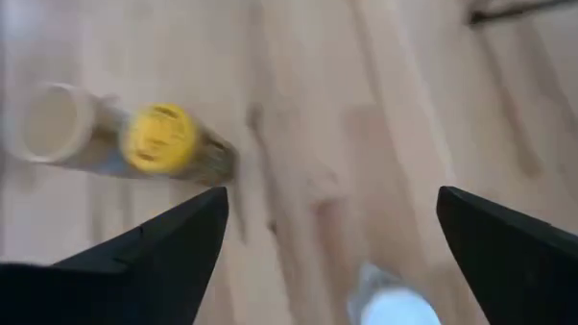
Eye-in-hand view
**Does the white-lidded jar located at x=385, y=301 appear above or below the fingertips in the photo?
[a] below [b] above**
a

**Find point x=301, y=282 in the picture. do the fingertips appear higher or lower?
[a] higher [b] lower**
a

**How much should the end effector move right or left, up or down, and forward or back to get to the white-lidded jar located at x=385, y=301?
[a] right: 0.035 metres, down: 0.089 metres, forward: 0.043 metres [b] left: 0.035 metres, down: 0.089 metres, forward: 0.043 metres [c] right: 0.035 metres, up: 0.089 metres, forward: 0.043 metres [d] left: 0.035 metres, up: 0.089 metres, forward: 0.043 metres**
a

